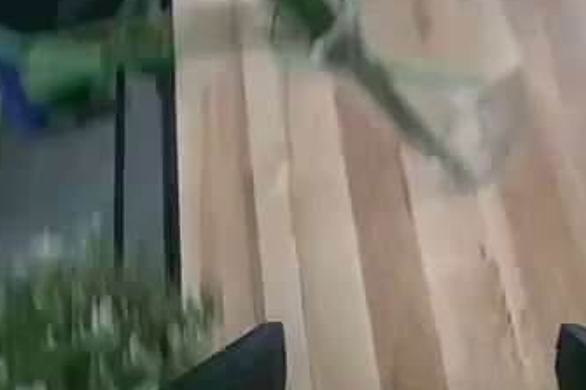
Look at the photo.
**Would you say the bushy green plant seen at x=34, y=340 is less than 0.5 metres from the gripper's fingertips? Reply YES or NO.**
YES

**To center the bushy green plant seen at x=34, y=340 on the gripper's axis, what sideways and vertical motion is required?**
left: 0.158 metres, down: 0.067 metres

